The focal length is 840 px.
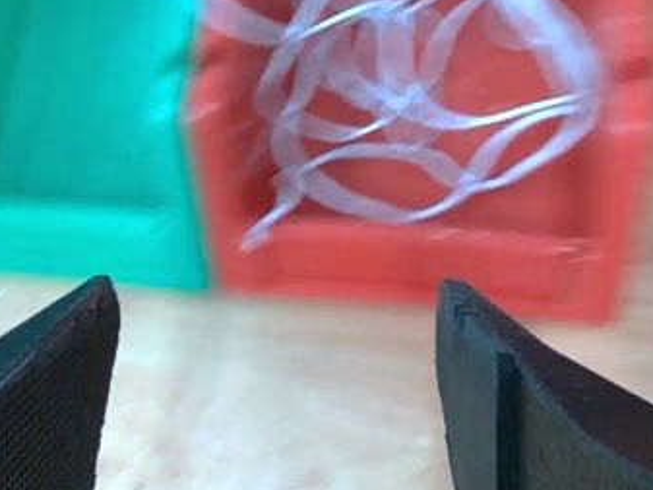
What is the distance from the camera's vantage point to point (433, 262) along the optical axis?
24.2 cm

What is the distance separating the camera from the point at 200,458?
283 millimetres

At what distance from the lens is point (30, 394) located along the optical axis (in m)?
0.100

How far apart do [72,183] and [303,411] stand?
124 millimetres

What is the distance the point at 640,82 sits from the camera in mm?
205

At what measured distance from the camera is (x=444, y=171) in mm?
282

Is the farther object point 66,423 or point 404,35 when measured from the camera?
point 404,35

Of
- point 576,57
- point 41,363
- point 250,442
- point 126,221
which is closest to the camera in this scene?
point 41,363

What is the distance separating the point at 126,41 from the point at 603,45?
0.190m

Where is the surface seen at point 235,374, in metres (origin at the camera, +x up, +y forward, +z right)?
(-0.044, 0.287, -0.031)

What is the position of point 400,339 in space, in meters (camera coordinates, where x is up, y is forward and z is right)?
(-0.031, 0.279, 0.024)

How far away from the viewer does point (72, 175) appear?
316 mm

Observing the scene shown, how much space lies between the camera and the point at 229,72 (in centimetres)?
23.1

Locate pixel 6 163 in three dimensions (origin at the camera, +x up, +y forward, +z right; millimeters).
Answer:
(32, 322, -125)

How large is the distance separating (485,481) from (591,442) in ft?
0.104

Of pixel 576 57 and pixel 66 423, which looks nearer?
pixel 66 423

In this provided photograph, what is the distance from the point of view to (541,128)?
0.269 m

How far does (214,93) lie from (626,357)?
151mm

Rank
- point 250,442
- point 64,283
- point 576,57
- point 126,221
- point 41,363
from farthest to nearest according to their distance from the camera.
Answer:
point 64,283 > point 250,442 > point 126,221 > point 576,57 > point 41,363

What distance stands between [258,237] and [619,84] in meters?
0.107

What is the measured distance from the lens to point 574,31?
0.244 meters

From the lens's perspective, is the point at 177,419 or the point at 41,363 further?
the point at 177,419

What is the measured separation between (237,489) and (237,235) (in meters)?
0.088
